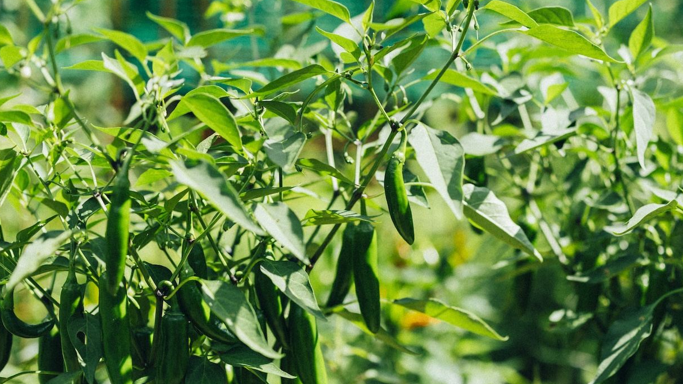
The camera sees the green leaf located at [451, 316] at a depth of 53.8 cm.
